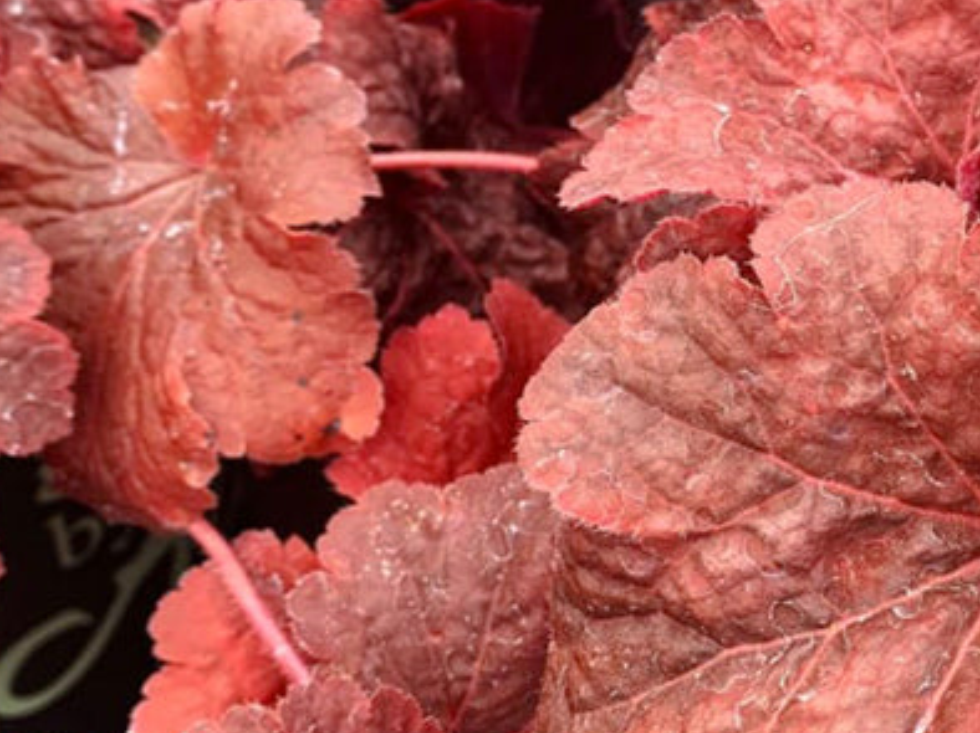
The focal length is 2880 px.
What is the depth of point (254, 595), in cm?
36.0
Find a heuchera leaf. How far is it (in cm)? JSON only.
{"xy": [864, 55], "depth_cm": 32.7}
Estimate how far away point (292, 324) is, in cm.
36.6
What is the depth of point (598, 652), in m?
0.304
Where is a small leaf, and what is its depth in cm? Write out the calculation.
Pixel: (195, 252)
Edges: (185, 13), (205, 505)
Span in the image = sqrt((205 - 185)^2 + (505 - 13)^2) = 492 px
True span: about 6.3 cm
Depth = focal length * true span / span in the image = 2880 * 6.3 / 492 = 36.9 cm
